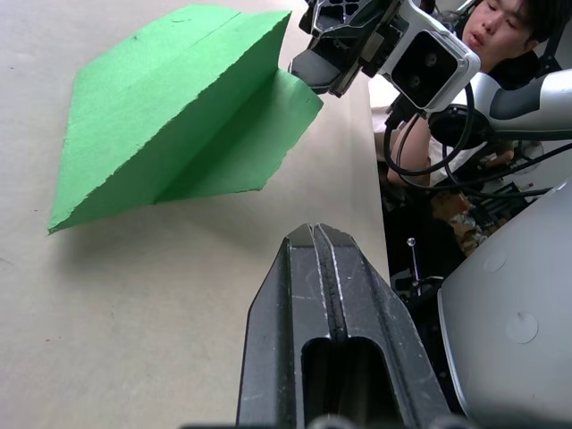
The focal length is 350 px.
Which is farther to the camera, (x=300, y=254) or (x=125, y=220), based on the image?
(x=125, y=220)

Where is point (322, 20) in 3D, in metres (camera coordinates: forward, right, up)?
(0.201, 0.021, 0.111)

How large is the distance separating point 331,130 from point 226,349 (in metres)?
0.279

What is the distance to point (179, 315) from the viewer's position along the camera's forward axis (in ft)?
0.470

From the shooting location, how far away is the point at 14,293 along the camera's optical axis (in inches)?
4.19

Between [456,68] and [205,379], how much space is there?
23.4cm

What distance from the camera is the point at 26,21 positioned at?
0.545 feet

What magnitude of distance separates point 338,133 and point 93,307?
1.030 feet

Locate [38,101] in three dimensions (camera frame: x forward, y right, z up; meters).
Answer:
(0.146, -0.104, 0.047)

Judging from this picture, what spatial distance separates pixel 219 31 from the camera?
0.176 metres

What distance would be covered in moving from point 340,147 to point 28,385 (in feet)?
1.052

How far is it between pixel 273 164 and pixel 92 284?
10.0 centimetres

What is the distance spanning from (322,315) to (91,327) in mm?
93

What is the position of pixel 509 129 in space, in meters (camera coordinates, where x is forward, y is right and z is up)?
(0.335, 0.215, 0.081)

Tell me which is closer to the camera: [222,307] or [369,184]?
[222,307]

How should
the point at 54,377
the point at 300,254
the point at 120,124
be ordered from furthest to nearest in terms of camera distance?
the point at 120,124, the point at 54,377, the point at 300,254

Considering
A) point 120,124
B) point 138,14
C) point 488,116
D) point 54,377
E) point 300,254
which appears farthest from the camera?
point 488,116

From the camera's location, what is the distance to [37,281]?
11.2 cm

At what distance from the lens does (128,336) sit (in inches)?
4.91

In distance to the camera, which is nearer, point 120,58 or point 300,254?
point 300,254

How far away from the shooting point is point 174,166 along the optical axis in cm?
16.2

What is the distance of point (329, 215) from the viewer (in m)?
0.276

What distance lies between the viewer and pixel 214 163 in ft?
0.600
